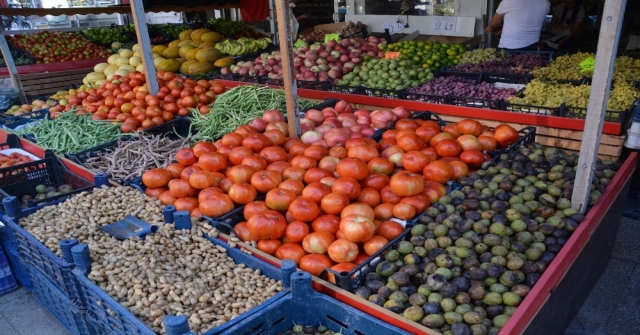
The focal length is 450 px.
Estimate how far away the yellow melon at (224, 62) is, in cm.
760.0
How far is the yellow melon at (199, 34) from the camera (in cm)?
884.0
